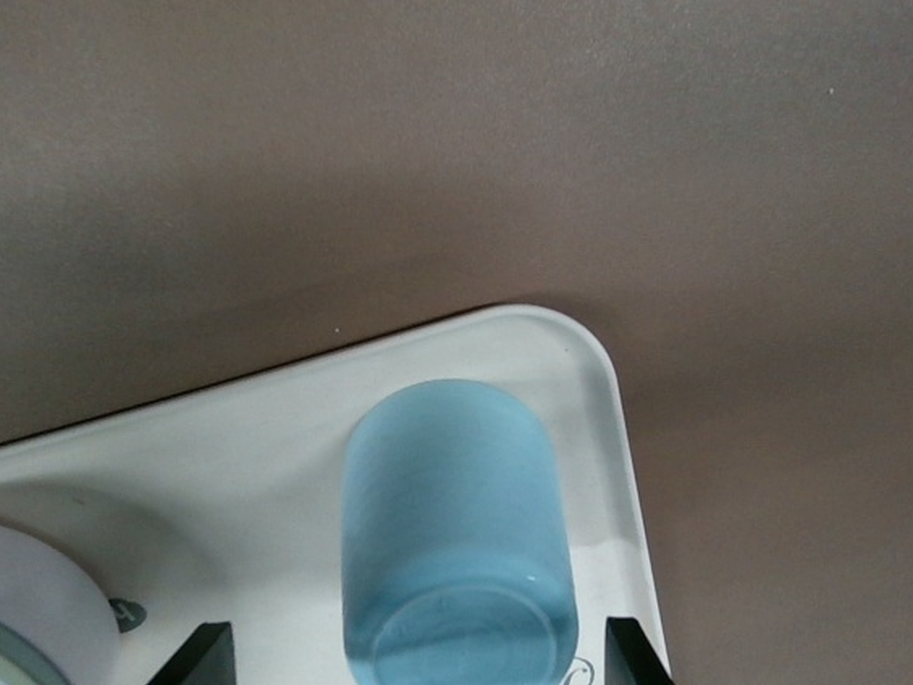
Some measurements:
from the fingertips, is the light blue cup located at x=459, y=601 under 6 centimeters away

Yes

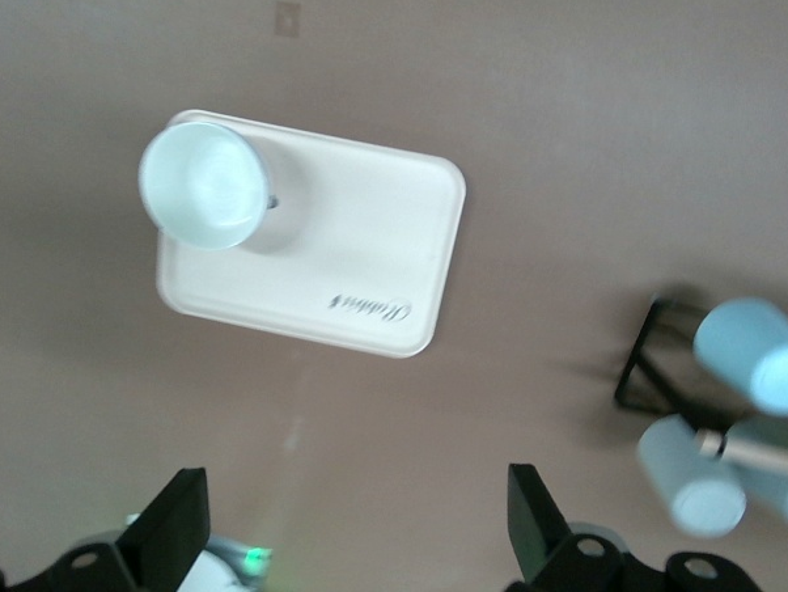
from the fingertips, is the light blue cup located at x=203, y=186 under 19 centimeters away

No

